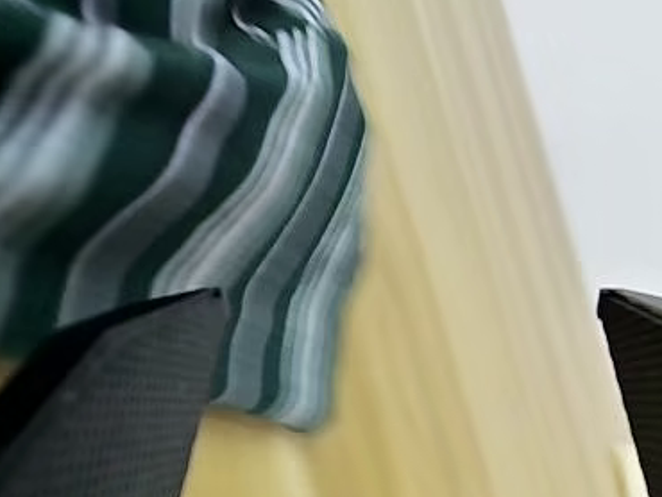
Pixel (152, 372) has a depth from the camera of 7.6 centimetres.
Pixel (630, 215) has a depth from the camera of 57.2 centimetres.
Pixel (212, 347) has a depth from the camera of 9.6 centimetres.
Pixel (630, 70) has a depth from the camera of 55.9 centimetres.
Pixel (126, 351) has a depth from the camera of 6.9 centimetres.
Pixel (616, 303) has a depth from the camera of 8.9 centimetres.
